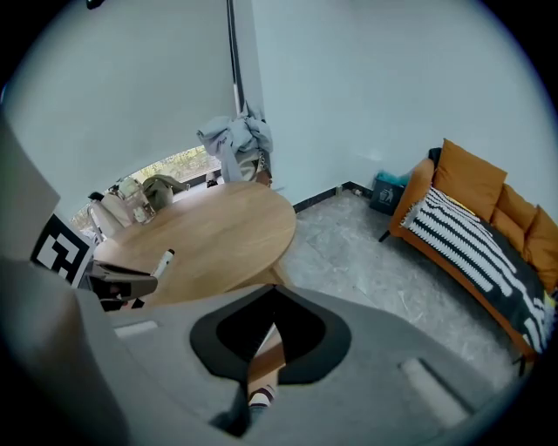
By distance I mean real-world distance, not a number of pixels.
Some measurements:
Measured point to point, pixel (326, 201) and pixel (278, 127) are 31.3 in apart.
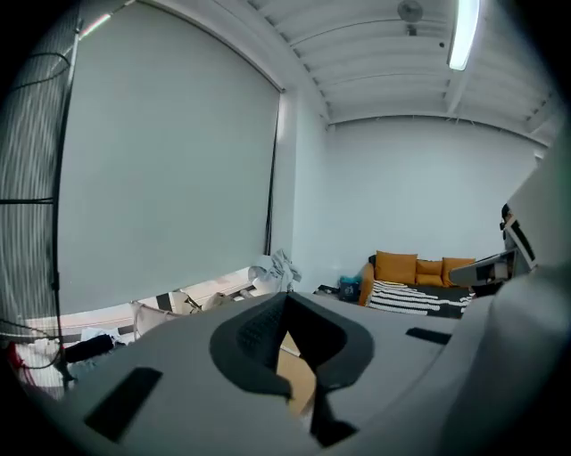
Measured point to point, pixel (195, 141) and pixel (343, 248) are 77.8 in apart.
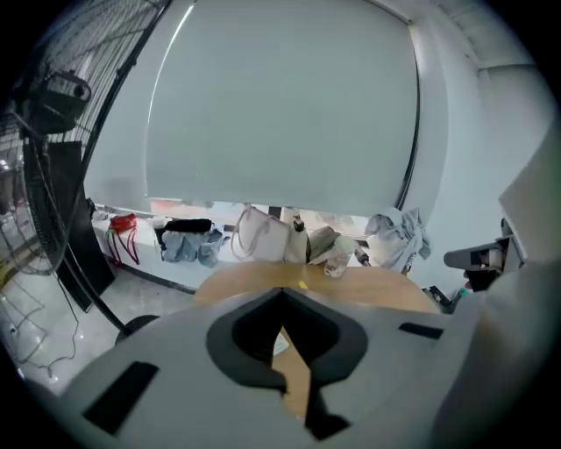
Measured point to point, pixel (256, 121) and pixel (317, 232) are 25.4 in apart.
